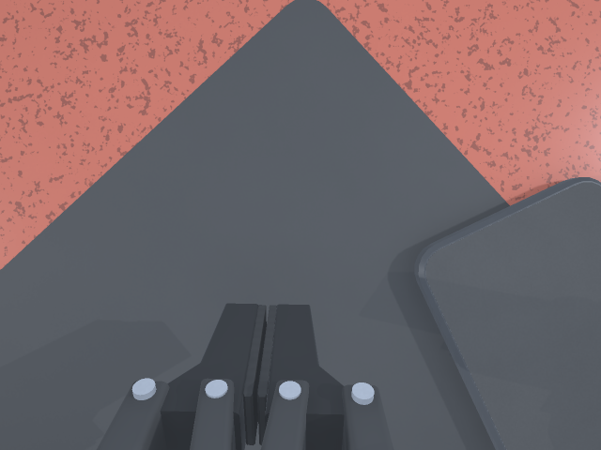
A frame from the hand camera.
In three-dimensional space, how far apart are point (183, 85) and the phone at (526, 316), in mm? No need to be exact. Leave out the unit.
147
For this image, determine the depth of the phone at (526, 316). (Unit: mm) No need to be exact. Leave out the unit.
148
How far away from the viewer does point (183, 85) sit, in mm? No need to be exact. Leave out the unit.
153
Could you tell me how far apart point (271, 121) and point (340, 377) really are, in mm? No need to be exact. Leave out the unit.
97
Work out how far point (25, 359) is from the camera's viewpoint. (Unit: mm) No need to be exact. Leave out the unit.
152
